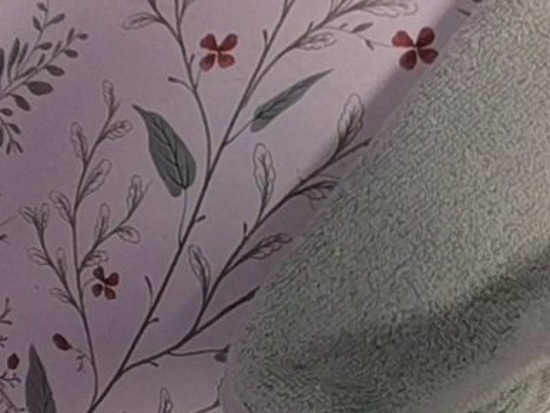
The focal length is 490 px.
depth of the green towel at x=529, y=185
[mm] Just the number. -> 113
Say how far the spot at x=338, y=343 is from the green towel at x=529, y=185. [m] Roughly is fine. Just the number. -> 0.06
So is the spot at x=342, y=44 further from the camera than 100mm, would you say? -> yes
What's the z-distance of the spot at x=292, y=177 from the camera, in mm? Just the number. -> 145
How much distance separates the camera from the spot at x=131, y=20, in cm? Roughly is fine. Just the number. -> 16
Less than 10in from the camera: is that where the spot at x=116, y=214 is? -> yes
